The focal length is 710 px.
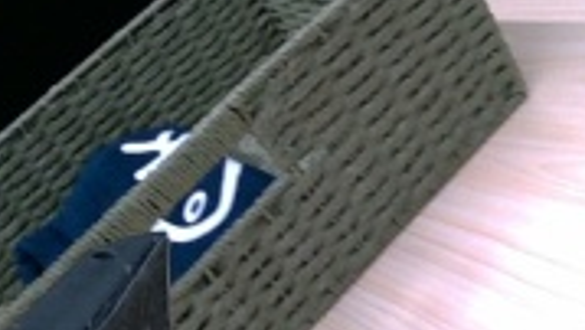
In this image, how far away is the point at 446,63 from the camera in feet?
1.256

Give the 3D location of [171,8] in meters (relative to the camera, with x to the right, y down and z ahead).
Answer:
(-0.093, -0.120, 0.568)

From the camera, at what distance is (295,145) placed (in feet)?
1.131

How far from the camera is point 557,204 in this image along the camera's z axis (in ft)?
1.104

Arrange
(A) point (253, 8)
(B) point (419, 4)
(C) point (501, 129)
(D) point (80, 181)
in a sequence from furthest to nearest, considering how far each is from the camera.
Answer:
(A) point (253, 8), (D) point (80, 181), (C) point (501, 129), (B) point (419, 4)

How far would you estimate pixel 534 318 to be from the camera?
0.959ft

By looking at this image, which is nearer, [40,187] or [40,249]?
[40,249]

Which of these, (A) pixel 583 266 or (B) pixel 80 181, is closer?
(A) pixel 583 266

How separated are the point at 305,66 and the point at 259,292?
0.363 ft

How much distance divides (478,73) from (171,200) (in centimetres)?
18.7

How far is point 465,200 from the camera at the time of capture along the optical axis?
1.234ft

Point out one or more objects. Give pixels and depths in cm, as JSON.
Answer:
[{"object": "basket wall", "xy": [357, 112], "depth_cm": 35.9}]

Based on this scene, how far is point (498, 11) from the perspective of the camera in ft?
1.698

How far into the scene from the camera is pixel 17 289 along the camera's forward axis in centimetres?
53.2

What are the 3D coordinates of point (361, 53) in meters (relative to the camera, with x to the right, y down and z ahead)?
(0.034, -0.054, 0.356)

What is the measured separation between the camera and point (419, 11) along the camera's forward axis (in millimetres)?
370

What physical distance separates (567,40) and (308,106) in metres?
0.194

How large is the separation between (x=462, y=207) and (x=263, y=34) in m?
0.292
